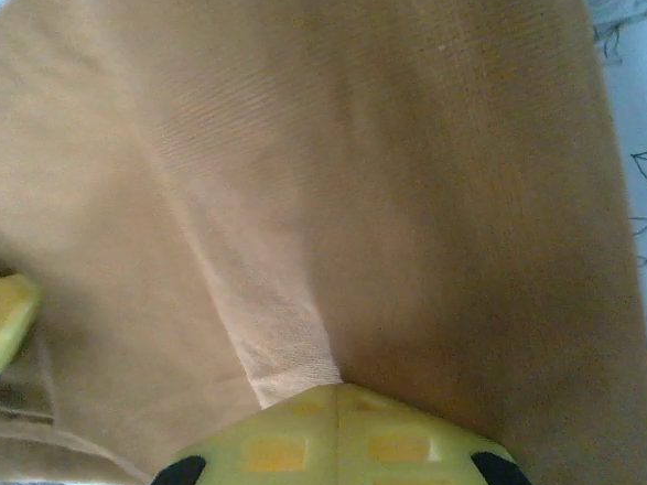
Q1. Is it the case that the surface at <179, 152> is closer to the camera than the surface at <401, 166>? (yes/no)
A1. no

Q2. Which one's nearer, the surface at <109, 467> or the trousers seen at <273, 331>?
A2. trousers seen at <273, 331>

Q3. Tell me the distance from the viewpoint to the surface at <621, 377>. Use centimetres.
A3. 9.5

